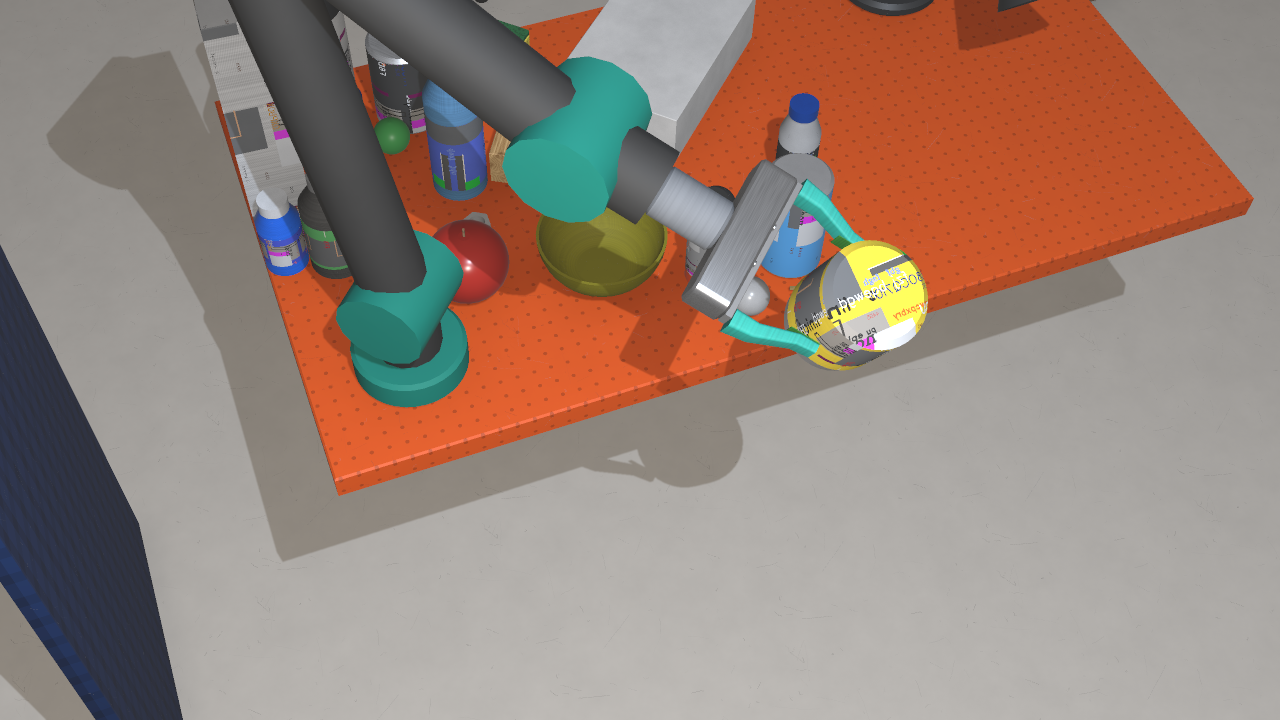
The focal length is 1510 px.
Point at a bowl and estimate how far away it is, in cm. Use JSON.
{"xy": [601, 252], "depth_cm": 155.0}
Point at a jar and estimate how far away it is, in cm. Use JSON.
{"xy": [858, 305], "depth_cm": 111.2}
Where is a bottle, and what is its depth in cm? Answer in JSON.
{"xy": [454, 145], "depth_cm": 152.5}
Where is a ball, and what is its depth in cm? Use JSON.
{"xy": [392, 135], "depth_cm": 159.9}
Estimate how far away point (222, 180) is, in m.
2.660
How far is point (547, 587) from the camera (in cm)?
220.6
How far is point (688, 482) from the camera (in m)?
2.317
